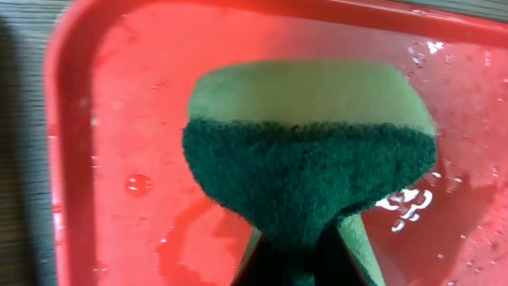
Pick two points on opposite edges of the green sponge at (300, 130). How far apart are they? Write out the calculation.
Physical span ≈ 4.2 cm
Edges: (242, 65), (368, 207)
Span in the image = √((368 − 242)² + (207 − 65)²) = 190 px
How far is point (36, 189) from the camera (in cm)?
15.4
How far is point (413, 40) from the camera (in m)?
0.201
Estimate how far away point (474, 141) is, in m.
0.254
